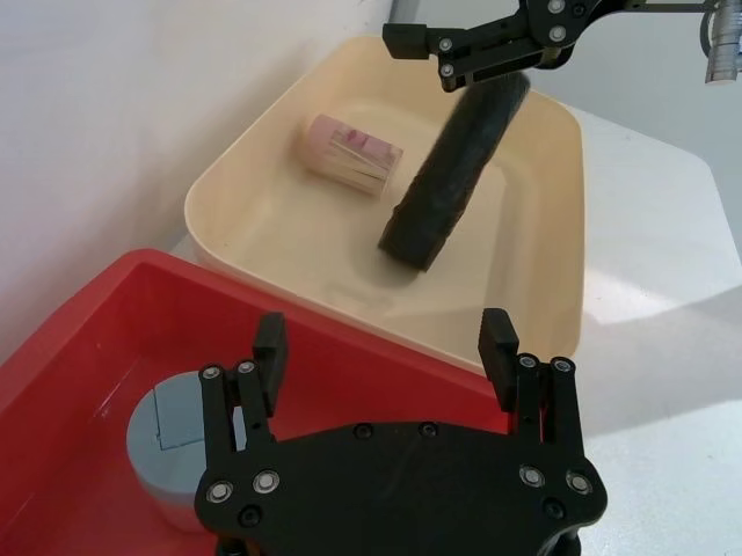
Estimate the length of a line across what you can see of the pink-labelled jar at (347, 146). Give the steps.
Physical span ≈ 5.0 cm
Edge pixels: (333, 180), (355, 129)
Span in pixels = √((355 − 333)² + (180 − 129)²) = 56 px
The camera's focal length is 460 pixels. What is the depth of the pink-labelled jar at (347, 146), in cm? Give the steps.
Depth = focal length × physical span / span in pixels = 460 × 5.0 / 56 = 41.1 cm
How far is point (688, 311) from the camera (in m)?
0.422
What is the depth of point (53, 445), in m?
0.212
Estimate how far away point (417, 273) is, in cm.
37.9
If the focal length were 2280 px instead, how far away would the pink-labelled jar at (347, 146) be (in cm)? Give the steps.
Depth = focal length × physical span / span in pixels = 2280 × 5.0 / 56 = 203.6 cm
